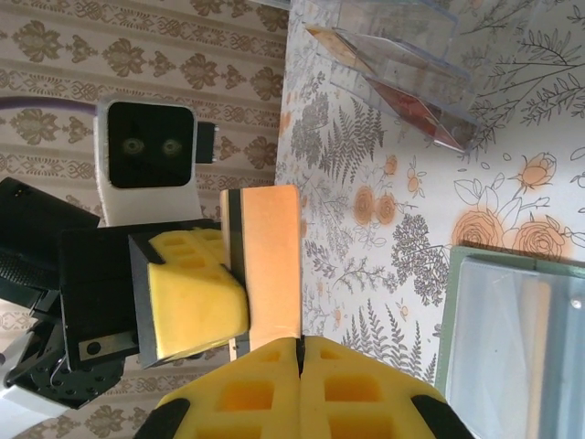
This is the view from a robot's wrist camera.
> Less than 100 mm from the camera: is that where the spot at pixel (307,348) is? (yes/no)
Yes.
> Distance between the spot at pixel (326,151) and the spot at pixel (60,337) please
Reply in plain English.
341 mm or so.
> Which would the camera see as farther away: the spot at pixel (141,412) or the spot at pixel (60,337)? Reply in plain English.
It would be the spot at pixel (141,412).
